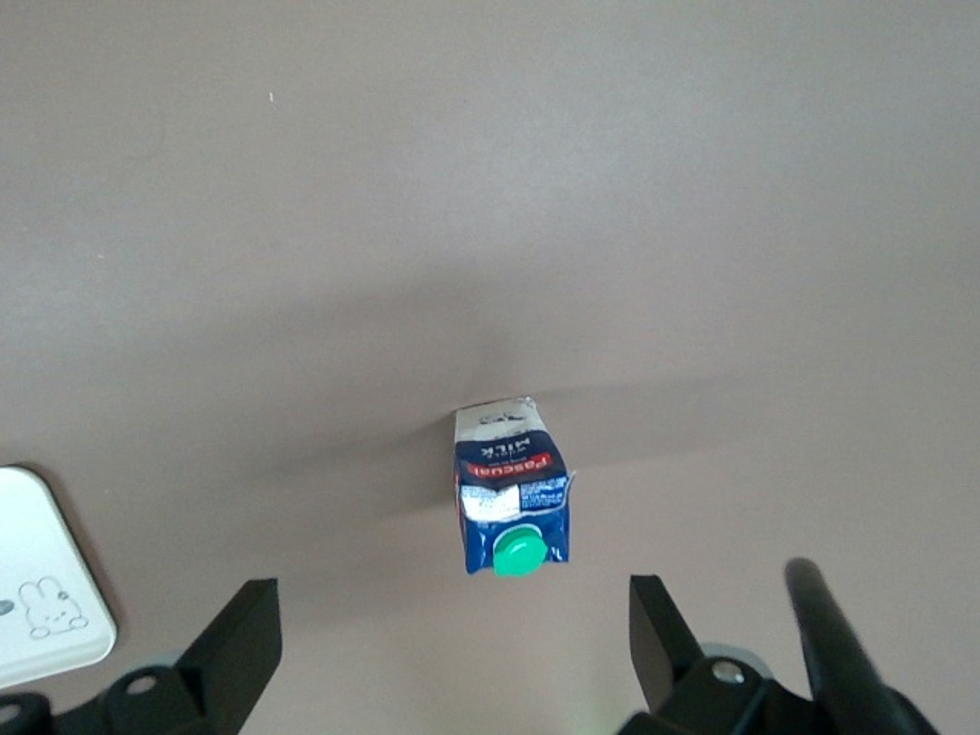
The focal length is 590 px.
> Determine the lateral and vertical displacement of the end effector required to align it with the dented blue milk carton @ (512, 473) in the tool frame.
25 mm to the right, 32 mm down.
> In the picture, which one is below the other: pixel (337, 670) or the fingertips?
Pixel (337, 670).
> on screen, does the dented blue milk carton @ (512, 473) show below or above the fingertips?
Above.
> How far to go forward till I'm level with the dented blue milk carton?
214 mm.
